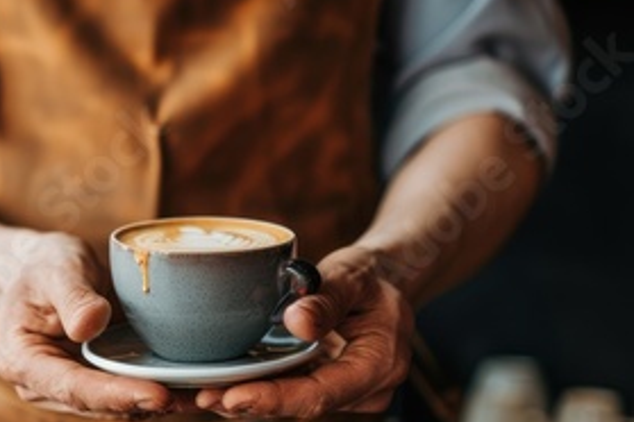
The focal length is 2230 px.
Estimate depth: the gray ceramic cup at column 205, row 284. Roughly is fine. 1.3 meters
